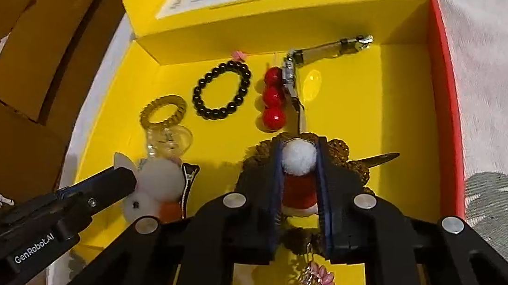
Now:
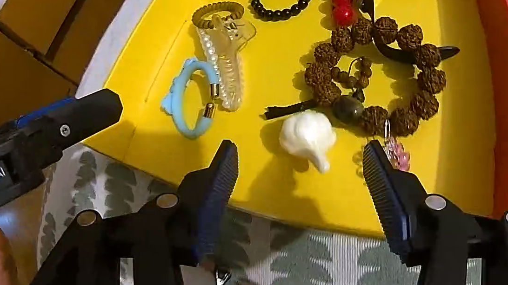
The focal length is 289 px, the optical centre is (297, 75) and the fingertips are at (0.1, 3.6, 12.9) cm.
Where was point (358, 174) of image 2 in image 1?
out of view
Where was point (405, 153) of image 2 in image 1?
[328, 274]
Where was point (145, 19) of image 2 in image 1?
[101, 117]
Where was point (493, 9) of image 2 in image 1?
[442, 93]
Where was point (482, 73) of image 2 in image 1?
[428, 176]
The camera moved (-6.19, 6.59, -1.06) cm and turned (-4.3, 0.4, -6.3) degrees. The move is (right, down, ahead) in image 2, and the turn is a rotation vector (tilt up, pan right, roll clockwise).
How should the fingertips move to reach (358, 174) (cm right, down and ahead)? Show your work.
Same point in image 1: out of view, so can't triangulate
Depth ≈ 18.0 cm
Right of the camera ≈ 4.0 cm
Down from the camera ≈ 6.6 cm
From the fingertips = (right, down, depth) - fingertips = (4.0, 6.6, 18.0) - (0.1, 3.6, 12.9) = (3.9, 3.0, 5.1) cm
Would the fingertips close on that exact spot? no
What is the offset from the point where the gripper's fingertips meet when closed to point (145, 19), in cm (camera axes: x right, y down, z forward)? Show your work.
Same point in image 1: (101, 117)
Lens distortion: too large to triangulate
Depth ≈ 26.4 cm
Right of the camera ≈ -15.7 cm
Down from the camera ≈ -5.8 cm
From the fingertips = (right, down, depth) - fingertips = (-15.7, -5.8, 26.4) - (0.1, 3.6, 12.9) = (-15.8, -9.4, 13.5) cm
Would the fingertips close on that exact spot? no
